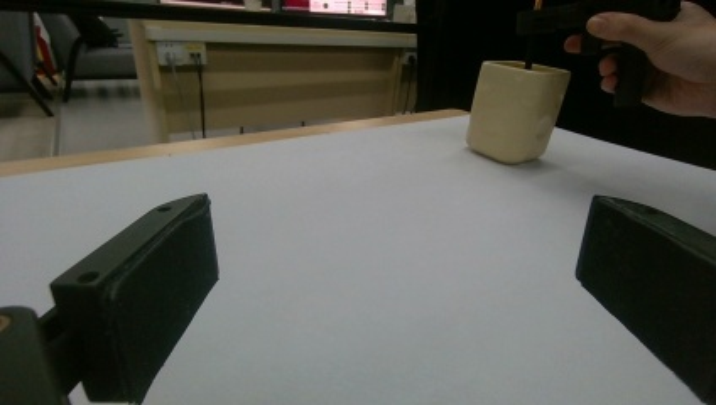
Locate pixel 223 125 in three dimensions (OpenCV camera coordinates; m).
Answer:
(-0.583, -0.335, 1.588)

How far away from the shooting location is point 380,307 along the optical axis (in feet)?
0.72

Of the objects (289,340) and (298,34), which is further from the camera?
(298,34)

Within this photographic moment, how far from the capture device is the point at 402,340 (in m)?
0.20

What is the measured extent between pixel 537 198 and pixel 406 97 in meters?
1.73

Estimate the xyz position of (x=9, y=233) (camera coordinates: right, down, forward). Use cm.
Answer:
(-23.6, 2.1, 24.6)

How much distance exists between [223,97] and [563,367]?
5.236 feet

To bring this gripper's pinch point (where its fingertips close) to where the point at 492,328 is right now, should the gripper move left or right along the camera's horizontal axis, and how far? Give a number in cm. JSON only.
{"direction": "right", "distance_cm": 6.8}

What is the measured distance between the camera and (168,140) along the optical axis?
151.8 cm

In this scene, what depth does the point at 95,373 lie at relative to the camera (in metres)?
0.06

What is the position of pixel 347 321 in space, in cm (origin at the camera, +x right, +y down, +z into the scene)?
(-0.6, 6.7, 20.7)

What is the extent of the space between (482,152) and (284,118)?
4.607 feet

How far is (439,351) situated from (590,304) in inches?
4.58

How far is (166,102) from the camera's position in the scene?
4.686 ft

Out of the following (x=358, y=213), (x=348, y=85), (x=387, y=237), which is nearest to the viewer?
(x=387, y=237)

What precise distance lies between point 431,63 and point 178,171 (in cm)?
127.0

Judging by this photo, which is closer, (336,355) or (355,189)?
(336,355)

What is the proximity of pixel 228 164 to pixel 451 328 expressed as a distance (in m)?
0.28

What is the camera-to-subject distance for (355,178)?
0.38 metres

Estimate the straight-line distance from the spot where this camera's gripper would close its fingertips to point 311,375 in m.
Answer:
0.11

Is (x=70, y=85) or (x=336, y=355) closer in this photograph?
(x=336, y=355)

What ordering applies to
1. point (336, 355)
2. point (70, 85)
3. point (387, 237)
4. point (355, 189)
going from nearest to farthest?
point (336, 355) < point (387, 237) < point (355, 189) < point (70, 85)

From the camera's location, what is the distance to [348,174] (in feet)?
1.26

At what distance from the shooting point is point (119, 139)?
2.27 meters

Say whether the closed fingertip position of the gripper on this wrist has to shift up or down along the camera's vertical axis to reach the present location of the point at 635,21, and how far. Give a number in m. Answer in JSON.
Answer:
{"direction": "up", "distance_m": 0.170}

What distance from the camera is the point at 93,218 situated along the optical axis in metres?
0.27

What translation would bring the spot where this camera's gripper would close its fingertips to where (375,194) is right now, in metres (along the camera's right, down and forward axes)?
(0.007, -0.009, 0.239)
